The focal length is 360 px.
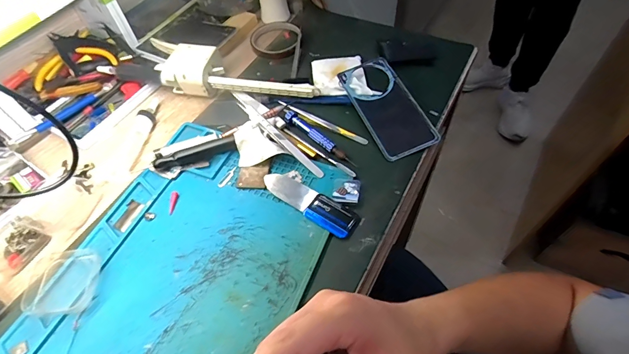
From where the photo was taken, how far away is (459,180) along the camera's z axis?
5.480ft

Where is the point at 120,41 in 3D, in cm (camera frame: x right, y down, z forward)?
(-31.4, -21.9, 58.6)

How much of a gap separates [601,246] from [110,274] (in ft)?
4.066

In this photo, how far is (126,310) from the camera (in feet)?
1.171

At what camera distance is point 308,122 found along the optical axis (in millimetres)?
484

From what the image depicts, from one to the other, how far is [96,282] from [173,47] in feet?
1.130

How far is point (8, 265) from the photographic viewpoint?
15.56 inches

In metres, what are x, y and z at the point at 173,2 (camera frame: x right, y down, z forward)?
(-0.264, -0.327, 0.675)

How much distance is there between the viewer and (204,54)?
0.517 meters

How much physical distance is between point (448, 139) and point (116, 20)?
1.363 m

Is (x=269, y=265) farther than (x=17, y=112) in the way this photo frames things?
No

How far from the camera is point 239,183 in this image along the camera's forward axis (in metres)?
0.437

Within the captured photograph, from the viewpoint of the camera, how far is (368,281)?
0.522m

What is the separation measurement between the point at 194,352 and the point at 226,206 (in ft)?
0.509

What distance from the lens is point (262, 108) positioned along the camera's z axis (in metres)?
0.501

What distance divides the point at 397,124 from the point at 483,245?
92.9 cm

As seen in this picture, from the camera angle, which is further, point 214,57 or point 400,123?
point 214,57

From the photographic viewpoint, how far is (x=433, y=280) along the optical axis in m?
0.666

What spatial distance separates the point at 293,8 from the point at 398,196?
42.2 cm

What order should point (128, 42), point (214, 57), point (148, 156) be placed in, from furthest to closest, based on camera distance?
1. point (128, 42)
2. point (214, 57)
3. point (148, 156)

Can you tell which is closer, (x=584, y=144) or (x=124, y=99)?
(x=124, y=99)

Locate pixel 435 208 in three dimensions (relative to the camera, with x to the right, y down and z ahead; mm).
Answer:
(422, 109, 1262)

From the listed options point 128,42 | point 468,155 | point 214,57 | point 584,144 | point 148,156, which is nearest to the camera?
point 148,156
